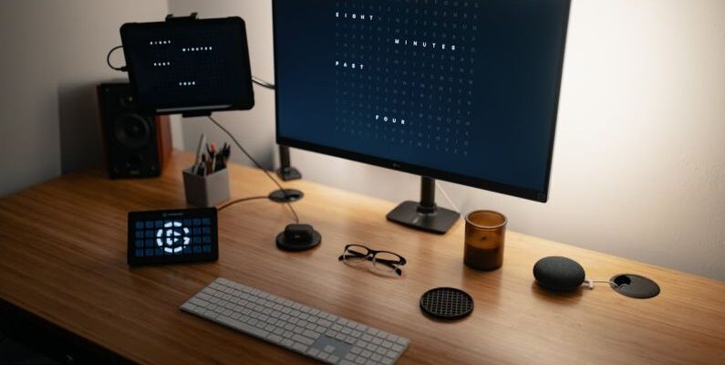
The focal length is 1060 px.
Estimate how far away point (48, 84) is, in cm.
212.1
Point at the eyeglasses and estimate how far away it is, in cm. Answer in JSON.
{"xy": [374, 256], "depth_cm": 184.6}
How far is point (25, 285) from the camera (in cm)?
176.7
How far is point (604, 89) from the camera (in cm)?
185.0
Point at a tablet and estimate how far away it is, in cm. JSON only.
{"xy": [189, 65], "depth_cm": 199.5}
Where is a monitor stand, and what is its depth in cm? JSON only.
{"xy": [424, 212], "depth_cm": 199.8}
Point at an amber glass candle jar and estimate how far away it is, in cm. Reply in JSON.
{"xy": [484, 240], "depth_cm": 179.9}
